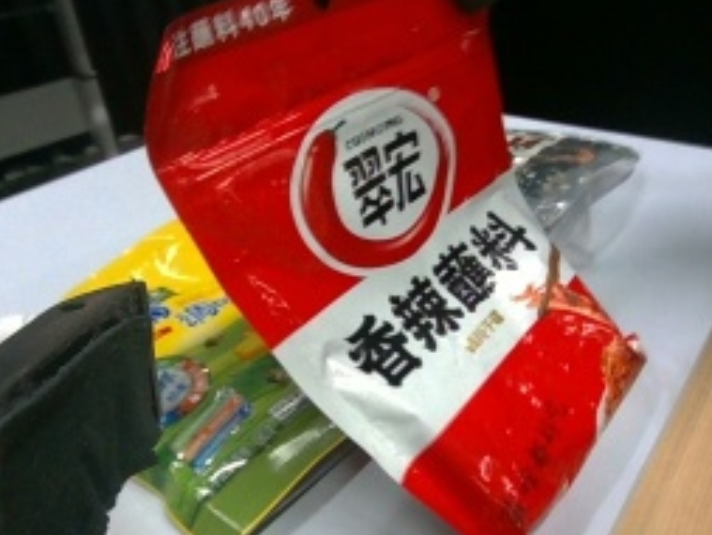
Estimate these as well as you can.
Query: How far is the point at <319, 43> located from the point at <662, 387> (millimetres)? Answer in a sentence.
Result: The point at <662, 387> lies at a distance from the point at <319, 43> of about 213mm.
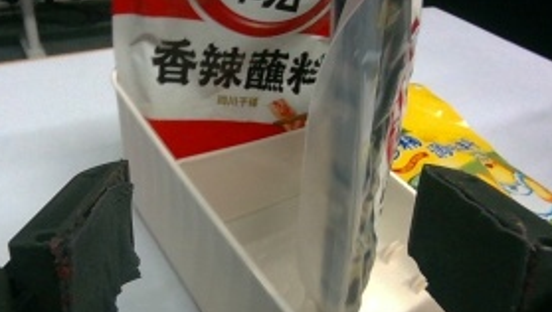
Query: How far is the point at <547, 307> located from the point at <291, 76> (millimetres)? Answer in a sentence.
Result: The point at <291, 76> lies at a distance from the point at <547, 307> of about 216mm.
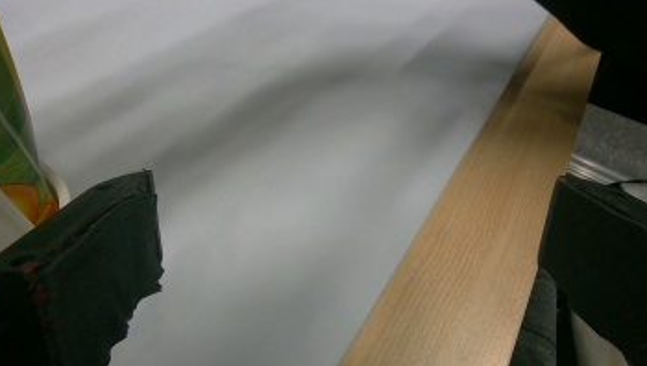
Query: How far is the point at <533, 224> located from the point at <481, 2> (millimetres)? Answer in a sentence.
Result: The point at <481, 2> lies at a distance from the point at <533, 224> of about 246mm.
